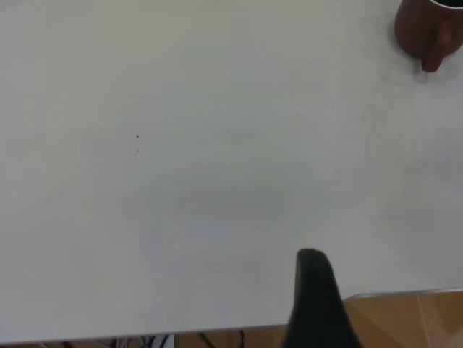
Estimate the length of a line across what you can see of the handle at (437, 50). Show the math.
Physical size: about 6.3 cm
Edges: (428, 72), (450, 24)
Size in the image = sqrt((450 - 428)^2 + (72 - 24)^2) = 53 px
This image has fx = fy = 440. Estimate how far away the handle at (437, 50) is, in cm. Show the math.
Depth = focal length * physical size / size in the image = 440 * 6.3 / 53 = 52.3 cm
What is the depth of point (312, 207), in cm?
51.1
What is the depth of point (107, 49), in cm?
62.4
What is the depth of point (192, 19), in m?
0.640
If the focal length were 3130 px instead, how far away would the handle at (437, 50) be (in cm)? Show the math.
Depth = focal length * physical size / size in the image = 3130 * 6.3 / 53 = 372.1 cm
